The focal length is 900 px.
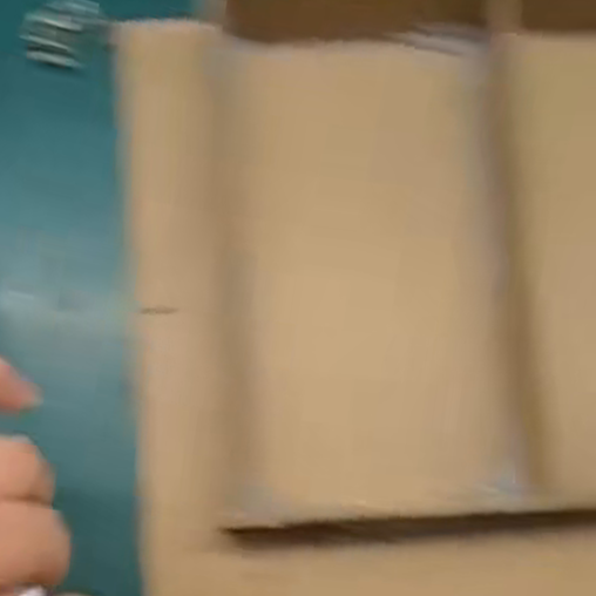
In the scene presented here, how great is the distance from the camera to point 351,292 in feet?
1.141

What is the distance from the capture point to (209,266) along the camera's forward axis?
14.02 inches

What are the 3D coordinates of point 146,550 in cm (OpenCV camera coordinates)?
(-5.7, 9.4, 32.7)

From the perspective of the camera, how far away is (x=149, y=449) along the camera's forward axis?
0.338m

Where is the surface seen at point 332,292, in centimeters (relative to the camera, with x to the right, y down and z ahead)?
(1.3, -0.1, 34.8)

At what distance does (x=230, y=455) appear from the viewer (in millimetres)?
336

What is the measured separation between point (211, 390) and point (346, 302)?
2.41 inches

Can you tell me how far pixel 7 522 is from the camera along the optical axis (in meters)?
0.216

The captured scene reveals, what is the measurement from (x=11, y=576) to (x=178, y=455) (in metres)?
0.127

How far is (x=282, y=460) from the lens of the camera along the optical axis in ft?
1.095

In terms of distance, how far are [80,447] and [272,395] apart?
0.146 meters

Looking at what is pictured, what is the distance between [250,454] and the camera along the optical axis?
0.336 m

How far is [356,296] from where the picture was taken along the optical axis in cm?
34.7

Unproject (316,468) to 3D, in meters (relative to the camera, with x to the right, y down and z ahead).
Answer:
(0.007, 0.064, 0.332)

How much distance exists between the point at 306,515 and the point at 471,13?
0.667ft

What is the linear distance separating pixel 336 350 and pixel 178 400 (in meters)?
0.063

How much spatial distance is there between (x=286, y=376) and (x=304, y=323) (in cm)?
2.1

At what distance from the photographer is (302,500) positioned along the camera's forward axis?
0.330m
